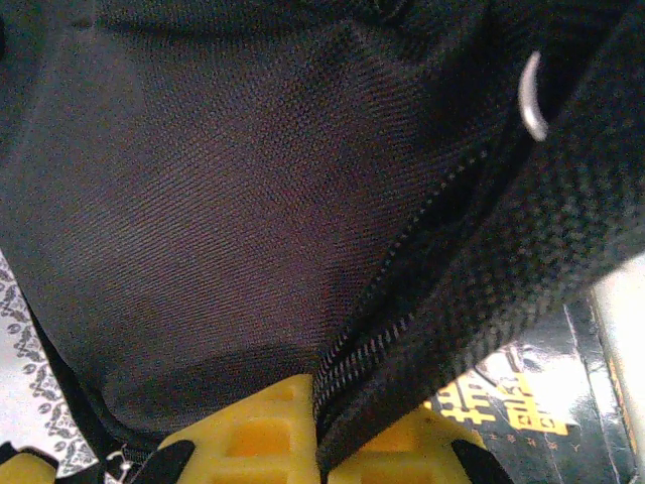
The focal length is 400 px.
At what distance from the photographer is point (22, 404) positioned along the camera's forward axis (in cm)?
53.4

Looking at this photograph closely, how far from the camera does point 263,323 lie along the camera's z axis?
127 millimetres

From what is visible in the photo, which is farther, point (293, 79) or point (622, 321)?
point (622, 321)

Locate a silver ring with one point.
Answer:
(531, 96)

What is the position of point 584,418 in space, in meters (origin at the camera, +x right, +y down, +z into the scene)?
(0.101, 0.067, 0.152)

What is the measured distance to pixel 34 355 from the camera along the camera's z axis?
549 mm

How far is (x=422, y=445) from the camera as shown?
0.063 m

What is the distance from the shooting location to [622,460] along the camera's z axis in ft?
0.482

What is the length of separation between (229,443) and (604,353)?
14.2 cm

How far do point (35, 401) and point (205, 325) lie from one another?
1.885 ft

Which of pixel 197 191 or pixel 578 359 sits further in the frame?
pixel 578 359

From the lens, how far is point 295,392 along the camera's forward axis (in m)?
0.081

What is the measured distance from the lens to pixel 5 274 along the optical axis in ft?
1.761

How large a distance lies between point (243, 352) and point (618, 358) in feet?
0.439

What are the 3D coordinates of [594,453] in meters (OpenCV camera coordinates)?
(0.105, 0.080, 0.151)

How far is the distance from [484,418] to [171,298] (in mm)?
145

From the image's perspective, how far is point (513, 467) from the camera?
0.575 ft

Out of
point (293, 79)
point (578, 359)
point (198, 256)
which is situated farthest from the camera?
point (578, 359)
